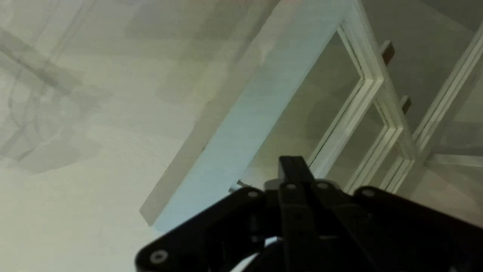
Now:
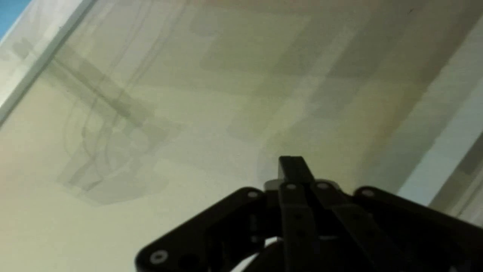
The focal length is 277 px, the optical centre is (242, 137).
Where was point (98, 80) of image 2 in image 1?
[21, 50]
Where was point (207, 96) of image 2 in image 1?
[134, 62]
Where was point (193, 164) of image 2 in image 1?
[125, 128]
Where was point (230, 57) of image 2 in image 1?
[155, 25]
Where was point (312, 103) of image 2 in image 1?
[234, 66]
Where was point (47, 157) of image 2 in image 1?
out of view
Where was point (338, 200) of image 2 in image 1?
on the gripper
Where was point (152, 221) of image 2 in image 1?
[88, 184]
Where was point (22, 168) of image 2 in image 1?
out of view
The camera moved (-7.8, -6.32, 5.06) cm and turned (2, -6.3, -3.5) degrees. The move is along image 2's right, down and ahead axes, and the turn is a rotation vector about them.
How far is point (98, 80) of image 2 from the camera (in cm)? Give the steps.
Same point in image 1: (21, 50)
Lens distortion: small
Without the rotation = (21, 50) rotated by (-2, 6.3, 3.5) degrees = (74, 55)
Shift in y = 55 - 80 = -25 px
Pixels from centre = 55 - 137 = -82 px
Depth = (focal length × move down - pixels from centre × move ahead) / shift = (277 × (-6.32) - (-82) × 5.06) / (-25) = (-1750.64 - (-414.92)) / (-25) = -1335.72 / (-25) = 53.4 cm
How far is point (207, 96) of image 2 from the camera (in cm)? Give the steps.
Same point in image 1: (134, 62)
Lens distortion: small
Without the rotation = (134, 62) rotated by (-2, 6.3, 3.5) degrees = (173, 69)
Shift in x = 173 - 207 = -34 px
Pixels from centre = 173 - 242 = -69 px
Depth = (focal length × move right - pixels from centre × move ahead) / shift = (277 × (-7.8) - (-69) × 5.06) / (-34) = (-2160.6 - (-349.14)) / (-34) = -1811.46 / (-34) = 53.3 cm
